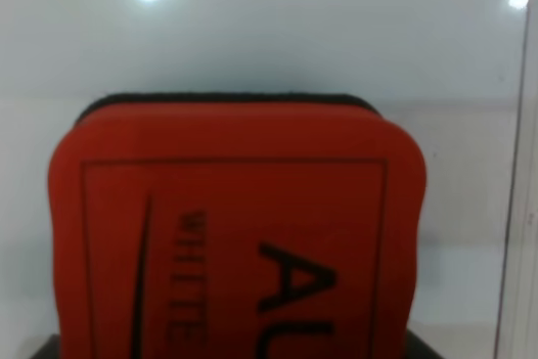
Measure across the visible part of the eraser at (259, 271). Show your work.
Real span ≈ 5.3 cm
Opposite edges: (53, 271), (415, 271)
Apparent span = 415 - 53 = 362 px
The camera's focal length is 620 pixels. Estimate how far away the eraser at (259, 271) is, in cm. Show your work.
Distance = focal length * real span / apparent span = 620 * 5.3 / 362 = 9.1 cm
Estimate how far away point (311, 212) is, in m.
0.090
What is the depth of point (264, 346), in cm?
9.4
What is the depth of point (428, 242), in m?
0.152
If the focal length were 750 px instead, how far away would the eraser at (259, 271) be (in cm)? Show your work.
Distance = focal length * real span / apparent span = 750 * 5.3 / 362 = 11.0 cm
